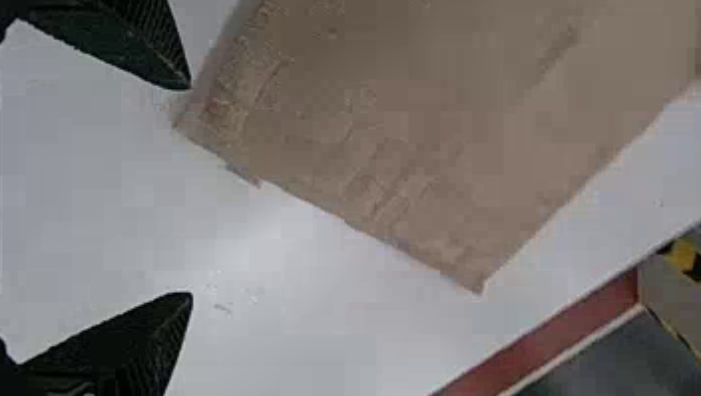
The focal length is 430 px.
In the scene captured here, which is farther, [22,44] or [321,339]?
[321,339]

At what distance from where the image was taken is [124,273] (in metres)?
0.288

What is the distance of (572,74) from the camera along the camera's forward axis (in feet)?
1.052

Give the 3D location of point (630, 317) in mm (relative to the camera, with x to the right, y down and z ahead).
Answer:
(1807, 772, 2749)

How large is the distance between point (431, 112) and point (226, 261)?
0.180m

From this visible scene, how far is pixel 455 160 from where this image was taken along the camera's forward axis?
33.1cm

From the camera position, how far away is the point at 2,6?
0.336ft

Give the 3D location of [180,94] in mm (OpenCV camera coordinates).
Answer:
(-92, -56, 235)

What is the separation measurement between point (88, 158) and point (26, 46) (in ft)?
0.202

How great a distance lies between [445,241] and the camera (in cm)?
38.2

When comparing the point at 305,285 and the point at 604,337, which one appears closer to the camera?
the point at 305,285

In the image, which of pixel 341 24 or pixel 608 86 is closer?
pixel 341 24

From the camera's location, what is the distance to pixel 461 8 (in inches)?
10.29

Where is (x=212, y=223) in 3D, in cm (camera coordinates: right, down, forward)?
(-9.2, 1.7, 28.9)

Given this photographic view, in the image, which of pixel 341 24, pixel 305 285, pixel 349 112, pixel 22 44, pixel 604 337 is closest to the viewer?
pixel 22 44

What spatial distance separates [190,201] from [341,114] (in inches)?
4.35

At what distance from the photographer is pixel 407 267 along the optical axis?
0.385m

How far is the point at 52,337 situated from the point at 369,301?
0.788ft

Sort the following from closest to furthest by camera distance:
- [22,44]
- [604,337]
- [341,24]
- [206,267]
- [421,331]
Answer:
[22,44]
[341,24]
[206,267]
[421,331]
[604,337]

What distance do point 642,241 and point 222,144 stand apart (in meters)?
0.498

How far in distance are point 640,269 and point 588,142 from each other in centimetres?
247.1

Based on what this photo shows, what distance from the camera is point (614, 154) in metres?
0.394

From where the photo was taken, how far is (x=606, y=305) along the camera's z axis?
2530mm
